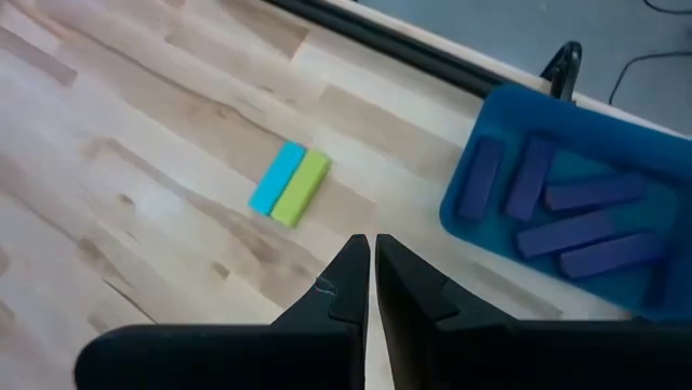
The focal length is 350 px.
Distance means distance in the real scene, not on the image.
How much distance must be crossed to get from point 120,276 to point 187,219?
0.316 feet

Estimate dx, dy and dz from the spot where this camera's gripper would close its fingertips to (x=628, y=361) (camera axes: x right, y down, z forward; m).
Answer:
(0.019, -0.001, -0.073)

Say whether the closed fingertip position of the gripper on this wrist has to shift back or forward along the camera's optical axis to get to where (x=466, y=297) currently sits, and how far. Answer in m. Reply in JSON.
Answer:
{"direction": "back", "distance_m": 0.041}

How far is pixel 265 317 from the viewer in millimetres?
338

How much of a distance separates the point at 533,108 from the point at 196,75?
35.6cm

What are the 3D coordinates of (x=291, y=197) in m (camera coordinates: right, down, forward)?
(-0.051, 0.005, 0.342)

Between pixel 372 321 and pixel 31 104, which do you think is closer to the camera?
pixel 372 321

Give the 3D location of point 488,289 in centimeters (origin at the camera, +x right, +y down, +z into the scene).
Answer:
(12.6, 8.5, 30.7)

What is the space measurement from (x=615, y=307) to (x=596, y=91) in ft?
3.645

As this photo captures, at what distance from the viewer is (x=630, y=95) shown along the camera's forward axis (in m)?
1.104

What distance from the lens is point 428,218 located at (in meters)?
0.329

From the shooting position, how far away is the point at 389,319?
0.288 ft

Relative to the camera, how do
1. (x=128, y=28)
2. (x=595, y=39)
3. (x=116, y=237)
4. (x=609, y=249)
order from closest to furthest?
1. (x=609, y=249)
2. (x=116, y=237)
3. (x=128, y=28)
4. (x=595, y=39)

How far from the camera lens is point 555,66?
0.314m

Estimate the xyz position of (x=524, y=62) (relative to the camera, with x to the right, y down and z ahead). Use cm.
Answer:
(61.6, -44.2, 118.9)

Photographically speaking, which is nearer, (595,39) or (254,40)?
(254,40)

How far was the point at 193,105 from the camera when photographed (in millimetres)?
401

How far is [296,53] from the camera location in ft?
1.274

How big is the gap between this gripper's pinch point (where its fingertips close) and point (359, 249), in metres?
0.017

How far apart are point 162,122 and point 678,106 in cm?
142.0

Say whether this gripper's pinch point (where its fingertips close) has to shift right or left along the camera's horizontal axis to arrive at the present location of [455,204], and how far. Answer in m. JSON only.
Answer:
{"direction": "right", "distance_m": 0.090}

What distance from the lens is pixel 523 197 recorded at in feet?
0.991

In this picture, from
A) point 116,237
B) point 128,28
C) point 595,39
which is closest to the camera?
point 116,237

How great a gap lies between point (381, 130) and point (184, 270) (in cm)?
24.8

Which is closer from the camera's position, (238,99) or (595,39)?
(238,99)

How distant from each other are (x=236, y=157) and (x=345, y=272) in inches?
12.82

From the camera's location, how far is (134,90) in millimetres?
421
